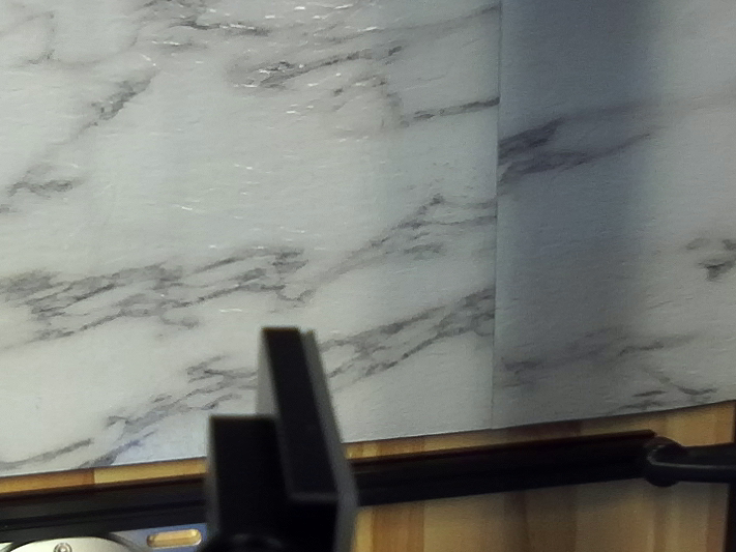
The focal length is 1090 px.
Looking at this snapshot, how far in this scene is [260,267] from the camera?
0.55 m

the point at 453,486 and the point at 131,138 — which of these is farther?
the point at 453,486

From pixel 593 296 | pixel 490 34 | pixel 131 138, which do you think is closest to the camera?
pixel 131 138

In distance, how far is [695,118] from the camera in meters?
0.60

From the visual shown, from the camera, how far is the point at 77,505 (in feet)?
1.78

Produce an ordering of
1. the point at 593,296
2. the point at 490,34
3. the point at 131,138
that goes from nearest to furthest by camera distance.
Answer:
the point at 131,138
the point at 490,34
the point at 593,296

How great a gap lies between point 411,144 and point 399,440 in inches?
6.14

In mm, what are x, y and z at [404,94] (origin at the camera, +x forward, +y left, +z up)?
(554, -15, 88)

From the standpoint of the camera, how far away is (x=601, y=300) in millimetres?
609

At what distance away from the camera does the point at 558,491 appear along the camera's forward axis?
2.068 feet

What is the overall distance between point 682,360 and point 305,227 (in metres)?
0.22

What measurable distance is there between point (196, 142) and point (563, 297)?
0.694 feet

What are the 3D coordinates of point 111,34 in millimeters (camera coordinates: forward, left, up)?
(505, 120, 113)

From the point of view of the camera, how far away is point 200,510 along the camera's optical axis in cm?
56.4

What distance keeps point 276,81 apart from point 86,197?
0.352 ft

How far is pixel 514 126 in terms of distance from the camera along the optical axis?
0.57m

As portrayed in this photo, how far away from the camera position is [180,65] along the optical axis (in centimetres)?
51.8

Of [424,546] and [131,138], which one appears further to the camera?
[424,546]

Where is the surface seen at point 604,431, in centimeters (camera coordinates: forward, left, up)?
(62.8, -12.5, -8.6)

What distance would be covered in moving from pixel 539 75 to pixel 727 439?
0.23 metres

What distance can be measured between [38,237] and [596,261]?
0.29m

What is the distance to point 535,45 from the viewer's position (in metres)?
0.57
